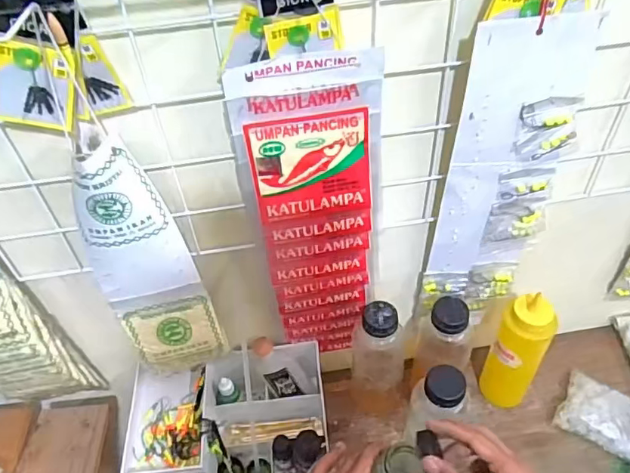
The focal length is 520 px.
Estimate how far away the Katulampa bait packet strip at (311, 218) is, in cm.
50.8
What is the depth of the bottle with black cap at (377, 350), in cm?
64.6
